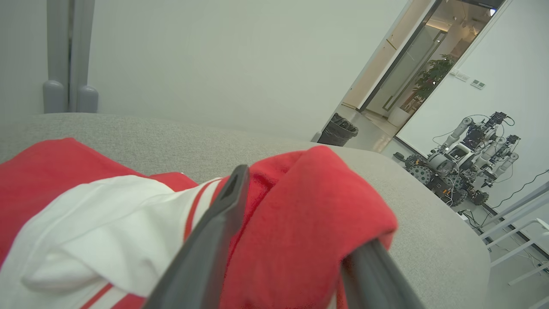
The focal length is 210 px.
Which of these is closer to the viewer: the surface at [426, 293] or the black bin @ [340, 128]? Answer in JSON.
Answer:
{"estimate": "surface at [426, 293]"}
I'm wondering how far the black bin @ [340, 128] is from the surface at [86, 104]. [inches] Answer in JSON.
Answer:
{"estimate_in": 41.3}
Could you figure out which of the surface at [445, 116] and the surface at [262, 150] is farther away? Answer in JSON.
Answer:
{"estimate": "surface at [445, 116]"}
I need to know which is nearer the camera, the surface at [456, 249] or the surface at [137, 90]. Answer in JSON.
Answer:
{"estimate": "surface at [456, 249]"}
Distance between the surface at [456, 249] and the surface at [137, 90] please
[inches] Answer in JSON.
Answer:
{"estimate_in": 35.2}
At what distance from the camera does the surface at [86, 104] appear? [inches] Answer in JSON.
Answer:
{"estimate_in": 20.7}
